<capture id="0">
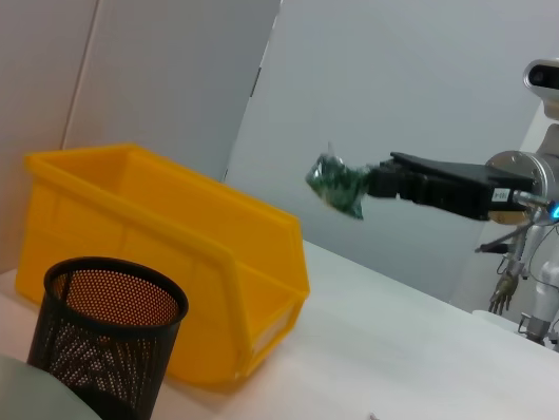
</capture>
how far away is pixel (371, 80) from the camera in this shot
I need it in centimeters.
91.0 centimetres
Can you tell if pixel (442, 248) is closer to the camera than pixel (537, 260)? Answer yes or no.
yes
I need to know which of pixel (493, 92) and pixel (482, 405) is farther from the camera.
pixel (493, 92)
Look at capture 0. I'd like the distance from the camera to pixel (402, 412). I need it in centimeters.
56.3 centimetres
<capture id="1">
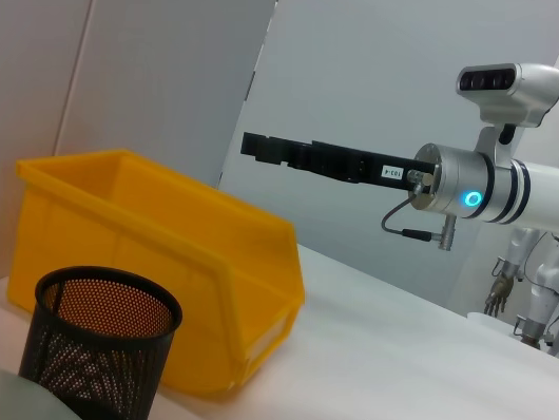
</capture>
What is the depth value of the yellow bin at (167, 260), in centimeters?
46.1 centimetres
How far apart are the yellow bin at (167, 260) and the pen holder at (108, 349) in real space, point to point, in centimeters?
12.5 centimetres
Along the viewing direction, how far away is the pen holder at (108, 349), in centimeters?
34.3 centimetres
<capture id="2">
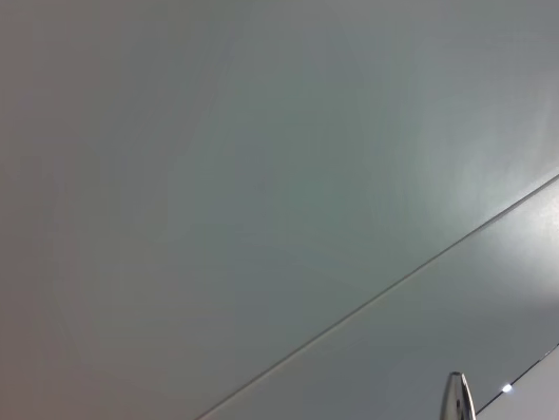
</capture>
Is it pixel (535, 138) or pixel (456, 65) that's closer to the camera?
pixel (456, 65)
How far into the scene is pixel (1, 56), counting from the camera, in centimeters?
35.0 centimetres
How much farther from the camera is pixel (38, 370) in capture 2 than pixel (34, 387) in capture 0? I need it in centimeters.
10.6 centimetres
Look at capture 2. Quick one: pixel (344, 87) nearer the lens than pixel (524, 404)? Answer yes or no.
yes
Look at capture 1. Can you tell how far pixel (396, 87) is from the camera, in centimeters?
90.5 centimetres
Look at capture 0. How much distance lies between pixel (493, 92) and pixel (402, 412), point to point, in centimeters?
51.8 centimetres
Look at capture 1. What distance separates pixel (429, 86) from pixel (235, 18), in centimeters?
29.3 centimetres
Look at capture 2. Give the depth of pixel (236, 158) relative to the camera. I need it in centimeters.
47.5 centimetres
